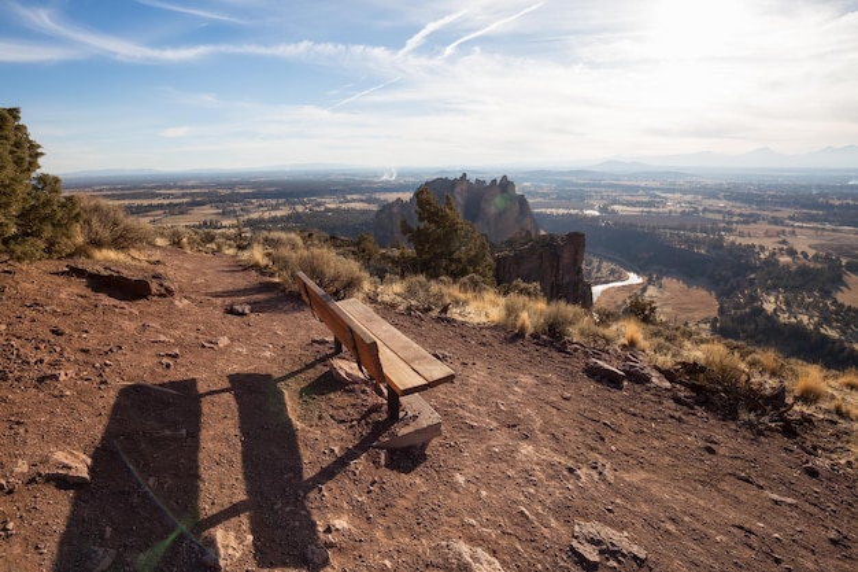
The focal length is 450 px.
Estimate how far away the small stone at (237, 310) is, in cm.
637.9
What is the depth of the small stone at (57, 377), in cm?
350.8
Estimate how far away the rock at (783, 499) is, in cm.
396.3
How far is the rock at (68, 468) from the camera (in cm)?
263.3
